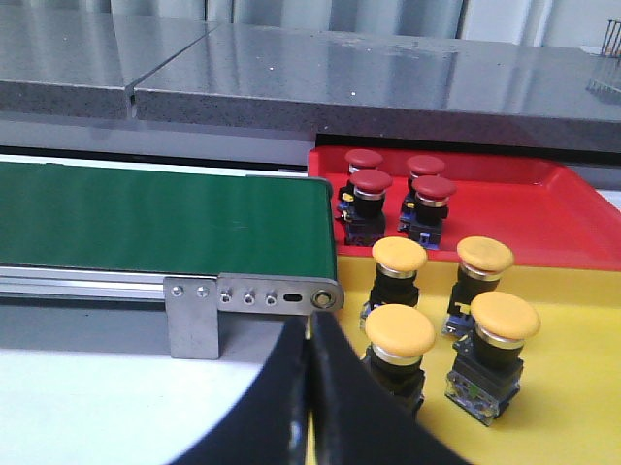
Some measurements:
The depth at the point at (544, 127) is 22.6 in.
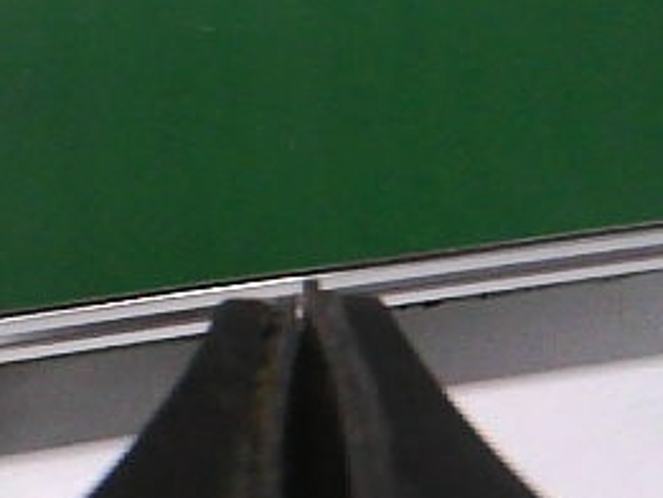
The depth at the point at (123, 13) is 16.6 in.
